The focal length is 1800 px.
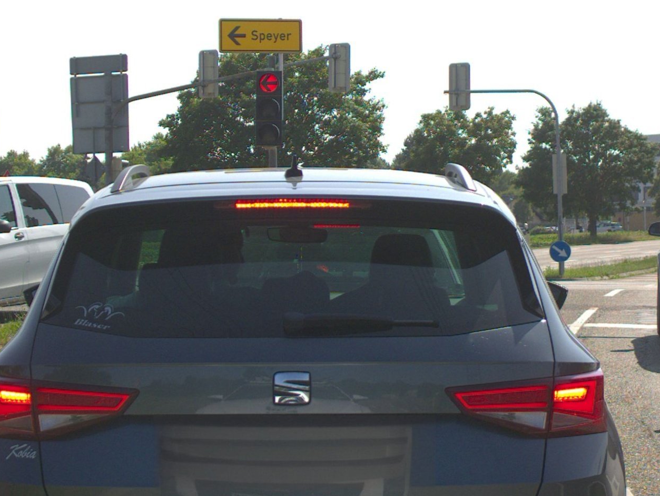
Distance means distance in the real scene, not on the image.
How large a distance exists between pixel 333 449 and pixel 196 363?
1.29 ft

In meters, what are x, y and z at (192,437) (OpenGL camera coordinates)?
(-0.33, -0.45, -4.33)

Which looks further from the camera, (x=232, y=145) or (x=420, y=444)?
(x=232, y=145)

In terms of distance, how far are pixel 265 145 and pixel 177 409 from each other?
63.8m

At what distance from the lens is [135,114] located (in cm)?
5247

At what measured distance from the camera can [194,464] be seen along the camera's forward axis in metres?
4.22

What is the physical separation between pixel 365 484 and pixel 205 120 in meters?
64.4

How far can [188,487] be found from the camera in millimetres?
4203

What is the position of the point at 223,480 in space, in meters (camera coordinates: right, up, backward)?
(-0.26, -0.56, -4.37)

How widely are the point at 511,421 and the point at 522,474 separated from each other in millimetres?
131

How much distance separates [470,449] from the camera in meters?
4.38

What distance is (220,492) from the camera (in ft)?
14.2

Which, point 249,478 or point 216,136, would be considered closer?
point 249,478

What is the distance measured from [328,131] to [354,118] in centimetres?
474

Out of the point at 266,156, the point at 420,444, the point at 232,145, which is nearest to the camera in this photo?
the point at 420,444

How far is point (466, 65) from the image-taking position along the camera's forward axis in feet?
170

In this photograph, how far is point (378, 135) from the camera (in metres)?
68.1

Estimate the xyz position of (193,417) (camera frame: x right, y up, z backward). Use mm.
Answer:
(-327, -403, -4325)

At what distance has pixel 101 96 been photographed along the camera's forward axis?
5323 cm

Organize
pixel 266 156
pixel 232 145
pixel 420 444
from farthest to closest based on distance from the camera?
1. pixel 232 145
2. pixel 266 156
3. pixel 420 444

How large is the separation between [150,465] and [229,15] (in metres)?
22.5

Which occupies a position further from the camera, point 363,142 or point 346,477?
point 363,142

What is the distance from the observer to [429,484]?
4.37 meters
